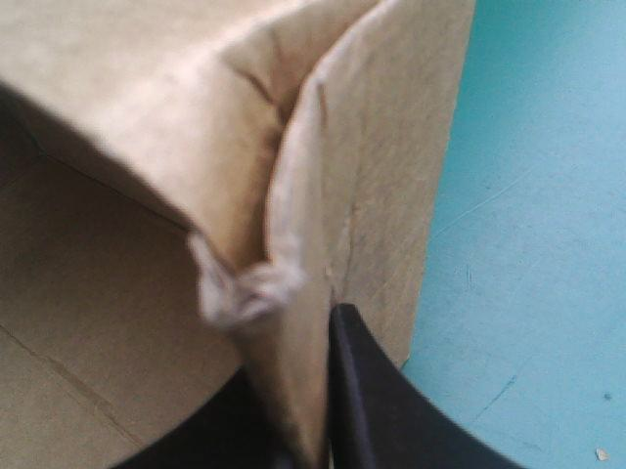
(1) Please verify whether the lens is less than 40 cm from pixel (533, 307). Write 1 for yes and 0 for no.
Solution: 1
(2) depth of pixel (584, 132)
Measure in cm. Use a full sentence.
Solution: The distance from the camera to pixel (584, 132) is 27.4 cm.
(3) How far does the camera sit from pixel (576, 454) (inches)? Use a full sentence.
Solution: From the viewpoint of this photo, pixel (576, 454) is 7.5 in away.
